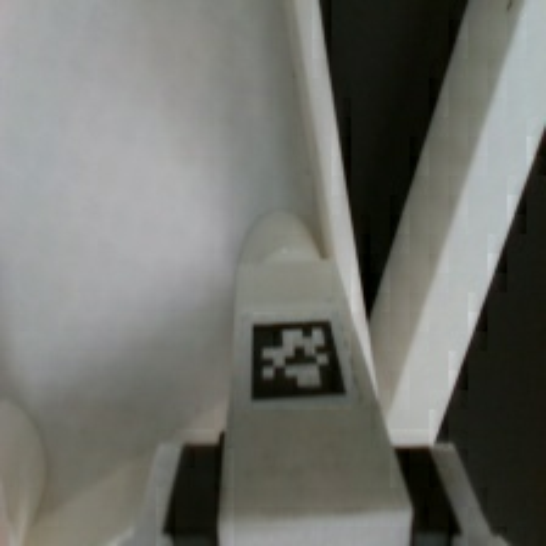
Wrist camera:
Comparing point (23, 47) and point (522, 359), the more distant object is point (522, 359).
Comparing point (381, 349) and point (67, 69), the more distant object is point (381, 349).
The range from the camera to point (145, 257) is 14.4 centimeters.
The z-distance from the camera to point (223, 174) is 14.2 centimeters.
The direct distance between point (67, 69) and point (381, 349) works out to 12.5 centimeters.
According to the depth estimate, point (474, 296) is 13.4 centimeters from the camera.
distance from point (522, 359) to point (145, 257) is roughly 16.8 centimeters
